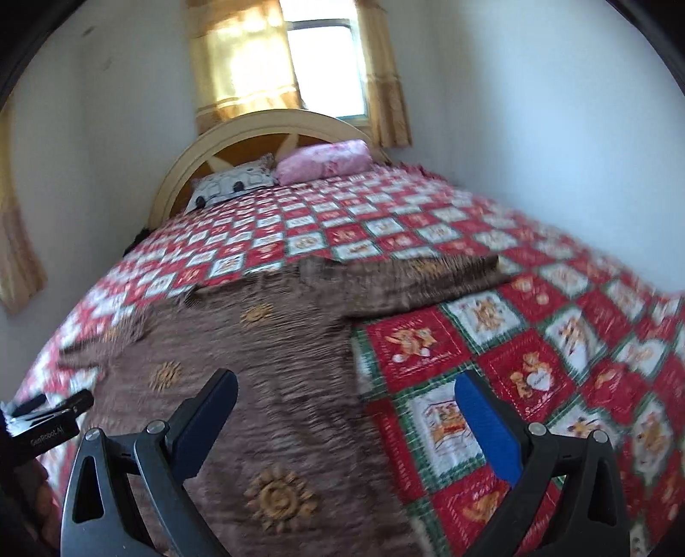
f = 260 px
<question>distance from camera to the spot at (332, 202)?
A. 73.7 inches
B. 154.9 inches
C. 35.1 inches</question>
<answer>C</answer>
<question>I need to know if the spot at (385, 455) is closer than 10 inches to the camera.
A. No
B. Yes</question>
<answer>B</answer>
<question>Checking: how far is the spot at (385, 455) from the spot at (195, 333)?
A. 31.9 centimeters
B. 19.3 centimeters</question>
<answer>A</answer>
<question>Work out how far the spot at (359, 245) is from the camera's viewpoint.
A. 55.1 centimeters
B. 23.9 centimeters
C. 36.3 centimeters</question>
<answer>A</answer>
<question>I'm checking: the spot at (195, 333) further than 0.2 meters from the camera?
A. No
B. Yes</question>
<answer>B</answer>
